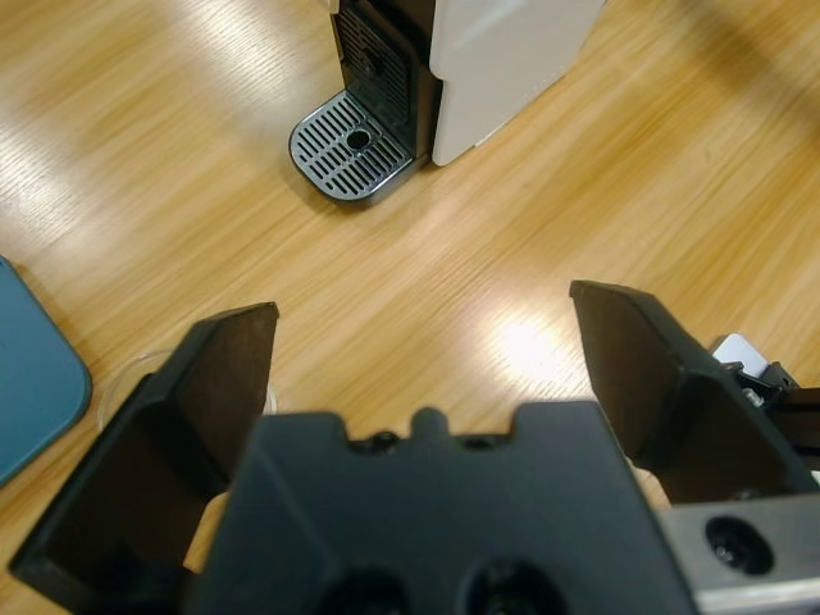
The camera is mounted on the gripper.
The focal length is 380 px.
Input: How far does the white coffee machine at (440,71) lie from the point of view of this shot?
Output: 22.1 centimeters.
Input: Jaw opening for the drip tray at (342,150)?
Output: 8.3 centimeters.
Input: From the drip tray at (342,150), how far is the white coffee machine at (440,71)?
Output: 10.9 centimeters.
